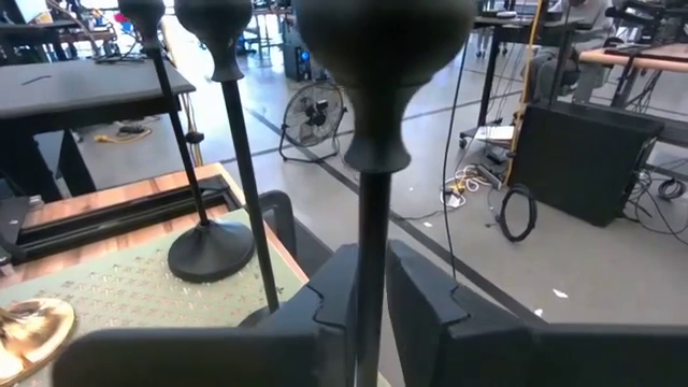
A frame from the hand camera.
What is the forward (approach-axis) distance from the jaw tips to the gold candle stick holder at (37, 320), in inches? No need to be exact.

About 3 inches.

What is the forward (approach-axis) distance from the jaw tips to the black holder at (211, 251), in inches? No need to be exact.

About 5 inches.

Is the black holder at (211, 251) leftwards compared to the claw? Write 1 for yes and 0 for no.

1

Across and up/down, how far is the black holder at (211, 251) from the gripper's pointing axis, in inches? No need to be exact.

4 inches left, 3 inches down.

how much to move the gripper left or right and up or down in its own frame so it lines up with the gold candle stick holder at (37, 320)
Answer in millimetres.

203 millimetres left, 96 millimetres down.

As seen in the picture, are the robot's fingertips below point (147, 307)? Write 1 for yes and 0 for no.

0.

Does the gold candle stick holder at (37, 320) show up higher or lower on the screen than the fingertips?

Lower.

